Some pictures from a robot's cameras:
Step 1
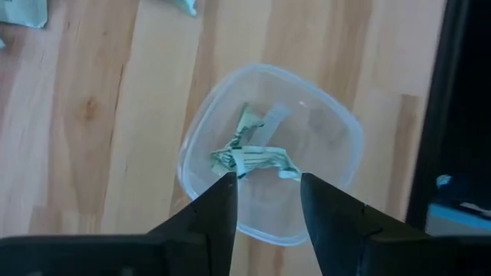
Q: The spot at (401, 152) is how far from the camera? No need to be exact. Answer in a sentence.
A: The scene depth at the spot at (401, 152) is 222 millimeters.
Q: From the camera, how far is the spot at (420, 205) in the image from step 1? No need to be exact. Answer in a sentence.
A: In camera coordinates, the spot at (420, 205) in the image from step 1 has a depth of 216 millimeters.
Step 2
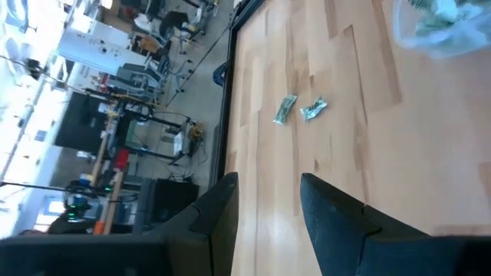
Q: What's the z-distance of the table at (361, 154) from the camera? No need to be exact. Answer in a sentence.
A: In this image, the depth of the table at (361, 154) is roughly 299 millimeters.
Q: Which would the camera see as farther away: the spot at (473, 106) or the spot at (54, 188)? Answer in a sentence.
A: Out of the spot at (473, 106) and the spot at (54, 188), the one further from the camera is the spot at (54, 188).
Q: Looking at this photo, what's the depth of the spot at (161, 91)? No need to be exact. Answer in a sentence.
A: The range from the camera to the spot at (161, 91) is 4135 millimeters.
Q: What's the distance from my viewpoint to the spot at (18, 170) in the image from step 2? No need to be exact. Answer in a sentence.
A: Along the camera's viewing axis, the spot at (18, 170) in the image from step 2 is 3543 millimeters out.
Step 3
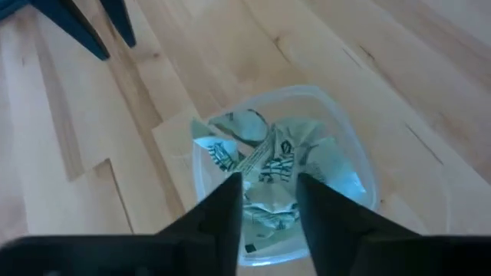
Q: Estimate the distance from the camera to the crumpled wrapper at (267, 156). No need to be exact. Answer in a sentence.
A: The crumpled wrapper at (267, 156) lies at roughly 137 millimeters from the camera.
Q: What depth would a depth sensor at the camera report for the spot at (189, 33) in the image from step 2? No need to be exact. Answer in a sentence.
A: The spot at (189, 33) in the image from step 2 is at a depth of 4330 millimeters.
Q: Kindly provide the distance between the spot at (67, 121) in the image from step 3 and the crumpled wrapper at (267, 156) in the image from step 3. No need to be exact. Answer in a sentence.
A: The real-world distance between the spot at (67, 121) in the image from step 3 and the crumpled wrapper at (267, 156) in the image from step 3 is approximately 232 millimeters.
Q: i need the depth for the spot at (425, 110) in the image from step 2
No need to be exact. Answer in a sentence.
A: The depth of the spot at (425, 110) in the image from step 2 is 250 millimeters.
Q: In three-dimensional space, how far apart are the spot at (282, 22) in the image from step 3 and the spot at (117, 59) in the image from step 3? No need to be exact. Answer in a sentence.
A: distance from the spot at (282, 22) in the image from step 3 to the spot at (117, 59) in the image from step 3 is roughly 181 millimeters
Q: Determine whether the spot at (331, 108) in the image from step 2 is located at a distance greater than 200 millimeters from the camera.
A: yep
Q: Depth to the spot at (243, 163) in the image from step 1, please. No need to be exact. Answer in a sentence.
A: The range from the camera to the spot at (243, 163) in the image from step 1 is 172 millimeters.
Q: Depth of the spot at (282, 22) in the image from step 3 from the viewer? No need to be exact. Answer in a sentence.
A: The depth of the spot at (282, 22) in the image from step 3 is 238 millimeters.
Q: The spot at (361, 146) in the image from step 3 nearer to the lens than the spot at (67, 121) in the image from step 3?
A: yep
